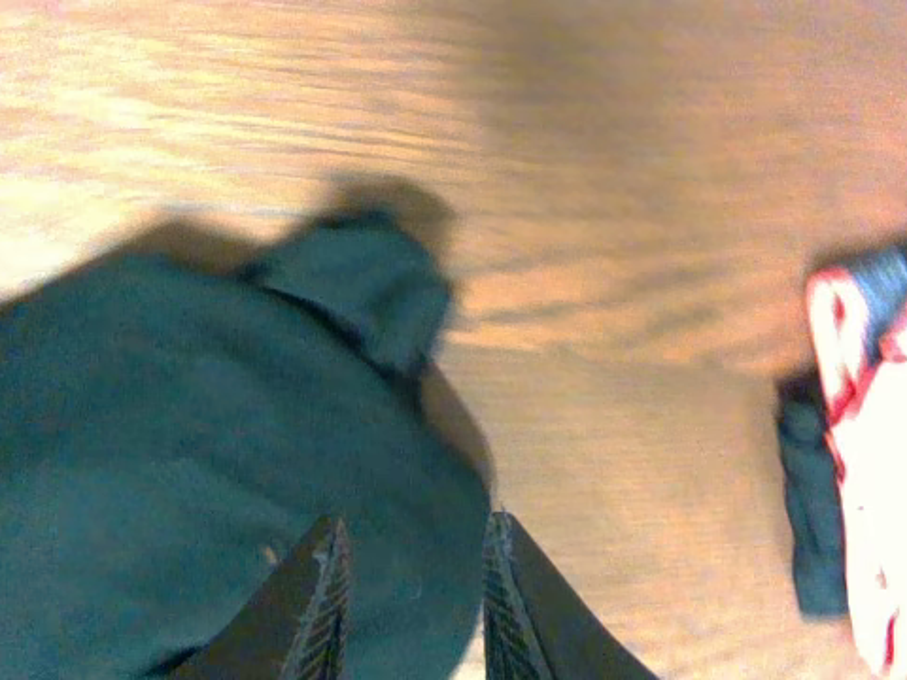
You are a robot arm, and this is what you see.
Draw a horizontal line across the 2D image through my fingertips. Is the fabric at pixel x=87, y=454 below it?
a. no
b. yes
a
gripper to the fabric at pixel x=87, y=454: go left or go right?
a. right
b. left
b
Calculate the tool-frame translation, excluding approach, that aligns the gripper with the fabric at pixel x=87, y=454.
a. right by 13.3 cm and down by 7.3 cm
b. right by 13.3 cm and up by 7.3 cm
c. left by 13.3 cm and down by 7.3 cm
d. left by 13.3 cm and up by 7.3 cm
c
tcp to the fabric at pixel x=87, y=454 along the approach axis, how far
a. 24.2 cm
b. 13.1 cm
b
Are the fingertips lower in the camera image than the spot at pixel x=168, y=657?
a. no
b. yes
a
